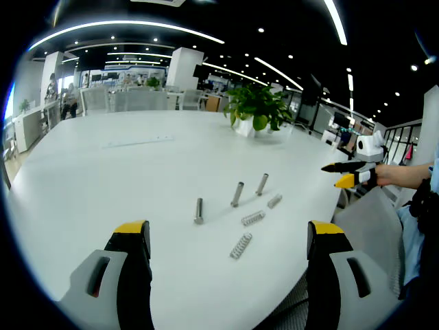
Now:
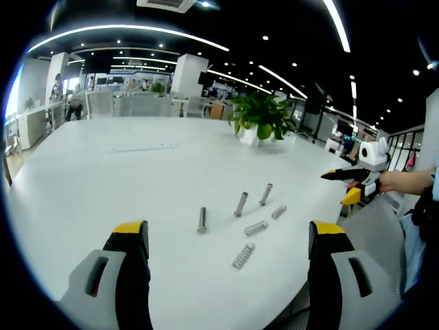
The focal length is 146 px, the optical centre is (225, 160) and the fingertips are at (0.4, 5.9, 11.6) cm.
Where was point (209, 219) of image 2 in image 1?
[206, 210]
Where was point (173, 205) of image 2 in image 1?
[170, 197]
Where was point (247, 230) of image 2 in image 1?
[244, 220]
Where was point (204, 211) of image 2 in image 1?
[201, 202]
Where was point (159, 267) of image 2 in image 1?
[158, 259]
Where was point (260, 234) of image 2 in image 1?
[257, 224]
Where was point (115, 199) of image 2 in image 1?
[113, 195]
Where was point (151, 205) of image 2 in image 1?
[148, 198]
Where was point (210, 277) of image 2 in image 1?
[208, 268]
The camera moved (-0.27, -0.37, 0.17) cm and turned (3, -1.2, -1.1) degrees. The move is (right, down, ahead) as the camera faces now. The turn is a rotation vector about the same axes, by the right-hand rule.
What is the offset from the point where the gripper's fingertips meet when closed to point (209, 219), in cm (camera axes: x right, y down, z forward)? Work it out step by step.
In image 1: (206, 210)
Lens distortion: small
With the camera's turn undone = (206, 210) rotated by (-3, 1.2, 1.1) degrees = (208, 218)
Shift in x = 208 - 209 = -1 px, too small to triangulate
Depth by eye: about 26.5 cm
Right of the camera: about -3.1 cm
Down from the camera: about 11.4 cm
Offset = (right, down, depth) - fingertips = (-3.1, 11.4, 26.5) - (0.4, 5.9, 11.6) = (-3.5, 5.5, 14.9) cm
Would closing now pinch that exact spot? no
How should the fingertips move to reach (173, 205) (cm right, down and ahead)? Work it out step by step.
In image 1: (170, 197)
Lens distortion: small
With the camera's turn undone = (170, 197) rotated by (-3, 1.2, 1.1) degrees = (172, 204)
Shift in x = 172 - 173 = -1 px, too small to triangulate
Depth by eye: about 27.3 cm
Right of the camera: about -10.7 cm
Down from the camera: about 9.1 cm
Offset = (right, down, depth) - fingertips = (-10.7, 9.1, 27.3) - (0.4, 5.9, 11.6) = (-11.1, 3.2, 15.7) cm
Would closing now pinch that exact spot? no
